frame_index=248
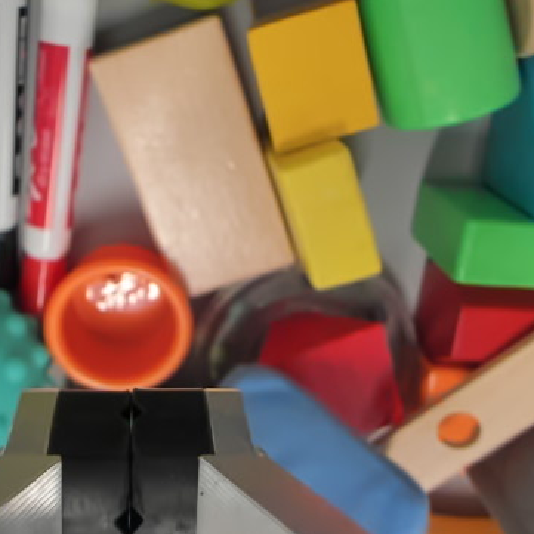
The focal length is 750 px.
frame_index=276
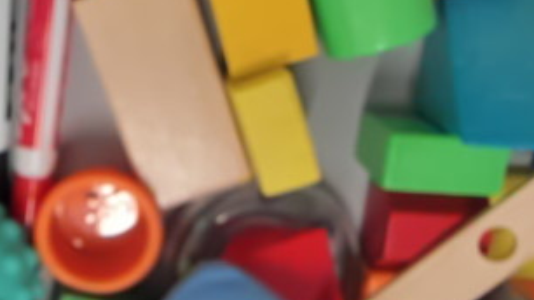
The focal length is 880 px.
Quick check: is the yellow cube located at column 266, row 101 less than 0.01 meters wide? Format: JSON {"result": false}
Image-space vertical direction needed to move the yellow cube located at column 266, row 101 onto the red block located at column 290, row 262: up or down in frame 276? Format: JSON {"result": "down"}
